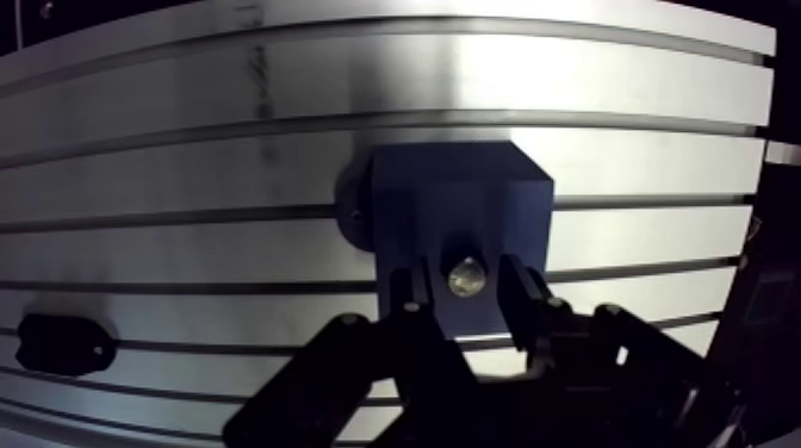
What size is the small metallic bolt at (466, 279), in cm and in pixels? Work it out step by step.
Actual size ≈ 1.6 cm
Edges: (454, 292), (481, 265)
Size in the image = √((481 - 454)² + (292 - 265)²) = 38 px
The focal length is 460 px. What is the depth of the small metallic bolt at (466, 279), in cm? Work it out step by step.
Depth = focal length × actual size / size in the image = 460 × 1.6 / 38 = 19.4 cm
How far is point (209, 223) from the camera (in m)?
0.26
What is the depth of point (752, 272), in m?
1.40
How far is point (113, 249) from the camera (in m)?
0.27
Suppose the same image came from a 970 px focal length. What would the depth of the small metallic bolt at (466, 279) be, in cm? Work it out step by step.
Depth = focal length × actual size / size in the image = 970 × 1.6 / 38 = 40.8 cm
